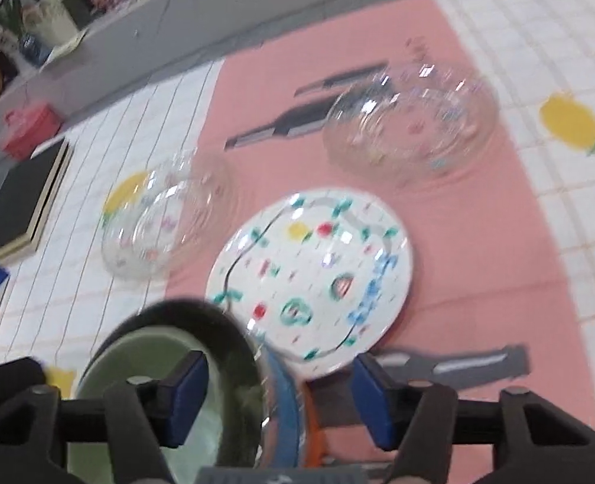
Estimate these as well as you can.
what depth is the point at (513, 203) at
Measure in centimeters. 26.7
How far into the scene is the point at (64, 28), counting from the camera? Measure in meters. 1.635
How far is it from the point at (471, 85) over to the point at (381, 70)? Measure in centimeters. 9.6
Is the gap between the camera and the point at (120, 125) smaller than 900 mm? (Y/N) Y
